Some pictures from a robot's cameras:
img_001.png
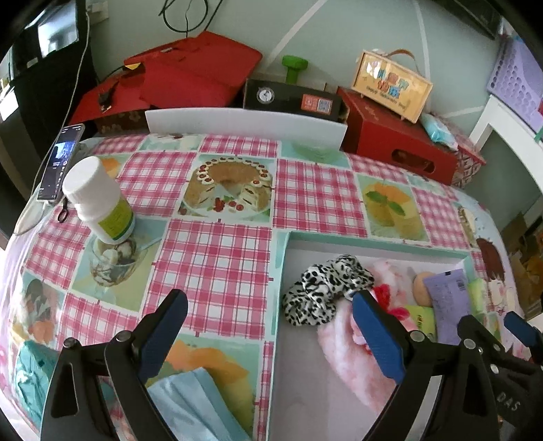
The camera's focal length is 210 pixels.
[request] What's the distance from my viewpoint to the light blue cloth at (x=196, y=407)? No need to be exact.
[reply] 0.11 m
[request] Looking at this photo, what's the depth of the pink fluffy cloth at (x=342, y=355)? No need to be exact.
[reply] 0.14 m
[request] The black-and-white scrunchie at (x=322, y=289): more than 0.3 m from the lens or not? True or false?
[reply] False
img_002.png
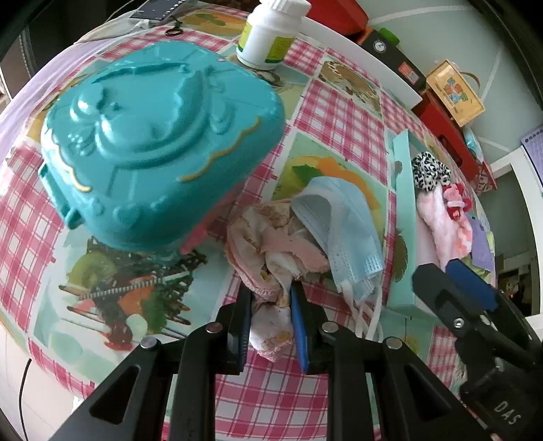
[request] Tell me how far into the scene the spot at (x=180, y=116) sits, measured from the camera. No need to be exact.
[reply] 0.05 m
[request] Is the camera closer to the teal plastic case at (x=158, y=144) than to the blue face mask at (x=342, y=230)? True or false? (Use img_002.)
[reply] True
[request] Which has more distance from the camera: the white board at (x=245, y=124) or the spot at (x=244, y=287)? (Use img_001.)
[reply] The white board at (x=245, y=124)
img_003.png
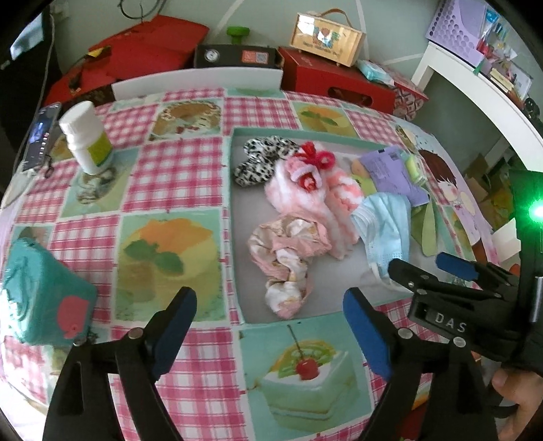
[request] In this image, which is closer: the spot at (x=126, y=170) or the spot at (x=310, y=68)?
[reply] The spot at (x=126, y=170)
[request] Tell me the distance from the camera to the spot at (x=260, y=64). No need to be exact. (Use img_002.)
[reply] 0.20 m
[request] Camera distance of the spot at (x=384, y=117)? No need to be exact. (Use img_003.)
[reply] 0.43 m
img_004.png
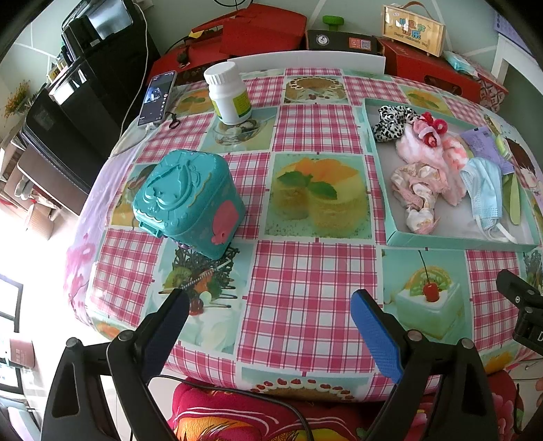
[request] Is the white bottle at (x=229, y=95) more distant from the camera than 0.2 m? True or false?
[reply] True
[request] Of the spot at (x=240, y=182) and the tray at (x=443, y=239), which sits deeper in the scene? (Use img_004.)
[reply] The spot at (x=240, y=182)
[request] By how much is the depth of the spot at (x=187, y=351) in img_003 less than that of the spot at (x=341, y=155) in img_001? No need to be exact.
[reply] 0.19 m
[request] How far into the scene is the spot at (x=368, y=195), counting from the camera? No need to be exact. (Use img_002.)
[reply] 0.19 m
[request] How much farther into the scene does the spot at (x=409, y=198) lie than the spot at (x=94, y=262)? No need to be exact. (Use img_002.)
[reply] 0.08 m
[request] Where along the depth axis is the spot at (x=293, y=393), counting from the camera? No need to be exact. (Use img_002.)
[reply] 0.11 m
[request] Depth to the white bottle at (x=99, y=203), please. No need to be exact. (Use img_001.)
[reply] 0.15 m
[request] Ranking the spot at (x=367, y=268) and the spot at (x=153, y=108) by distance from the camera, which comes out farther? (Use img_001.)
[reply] The spot at (x=153, y=108)
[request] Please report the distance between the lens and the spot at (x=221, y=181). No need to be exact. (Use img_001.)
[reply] 0.28 m
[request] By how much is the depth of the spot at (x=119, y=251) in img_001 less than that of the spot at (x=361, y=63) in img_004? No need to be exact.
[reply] 0.18 m
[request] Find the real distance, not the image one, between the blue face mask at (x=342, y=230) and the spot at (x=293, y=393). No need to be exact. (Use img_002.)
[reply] 0.11 m
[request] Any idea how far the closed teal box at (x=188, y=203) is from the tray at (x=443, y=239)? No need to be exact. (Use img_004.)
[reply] 0.23 m
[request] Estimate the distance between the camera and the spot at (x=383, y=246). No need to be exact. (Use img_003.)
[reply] 0.20 m
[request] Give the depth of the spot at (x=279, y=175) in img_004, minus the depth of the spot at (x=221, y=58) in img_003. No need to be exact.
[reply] -0.10 m
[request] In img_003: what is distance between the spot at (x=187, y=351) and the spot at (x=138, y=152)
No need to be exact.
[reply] 0.27 m
